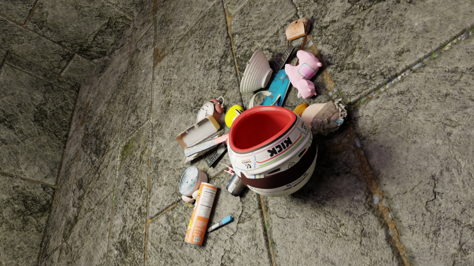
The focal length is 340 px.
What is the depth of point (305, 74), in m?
1.054
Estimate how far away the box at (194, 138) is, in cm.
137.2
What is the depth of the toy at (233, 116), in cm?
130.5
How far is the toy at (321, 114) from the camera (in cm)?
97.7
